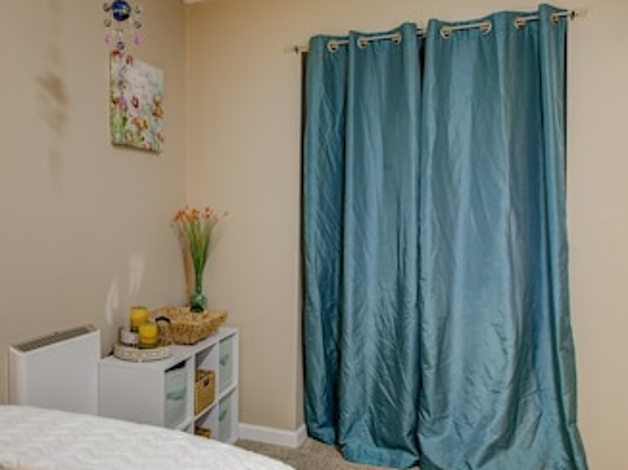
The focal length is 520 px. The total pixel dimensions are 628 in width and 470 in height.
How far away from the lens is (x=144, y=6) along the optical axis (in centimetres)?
243

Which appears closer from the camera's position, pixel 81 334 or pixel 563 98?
pixel 81 334

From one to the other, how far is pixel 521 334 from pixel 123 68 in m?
2.13

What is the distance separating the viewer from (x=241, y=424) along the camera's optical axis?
2838mm

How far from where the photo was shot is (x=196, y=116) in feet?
9.42

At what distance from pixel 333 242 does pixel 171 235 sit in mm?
862

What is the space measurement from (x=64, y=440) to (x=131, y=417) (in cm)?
88

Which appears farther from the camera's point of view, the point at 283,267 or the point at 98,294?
the point at 283,267

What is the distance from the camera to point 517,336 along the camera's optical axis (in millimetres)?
2447

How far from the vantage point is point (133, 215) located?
2.37 m

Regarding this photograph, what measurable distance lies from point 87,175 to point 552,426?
2.25 m

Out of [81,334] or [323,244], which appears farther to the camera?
[323,244]

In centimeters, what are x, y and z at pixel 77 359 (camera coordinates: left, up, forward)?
(92, -48, 189)

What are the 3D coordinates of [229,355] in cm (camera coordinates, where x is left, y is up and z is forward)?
(47, -64, 271)

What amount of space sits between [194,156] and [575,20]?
192 centimetres

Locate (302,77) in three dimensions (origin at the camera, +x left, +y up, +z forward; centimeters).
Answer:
(8, 84, 275)

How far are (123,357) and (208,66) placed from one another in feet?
5.52

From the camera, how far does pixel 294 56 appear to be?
9.07ft

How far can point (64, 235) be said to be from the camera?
1904 millimetres

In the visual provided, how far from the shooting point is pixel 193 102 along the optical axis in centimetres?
287

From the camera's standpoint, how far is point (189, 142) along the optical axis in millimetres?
2875
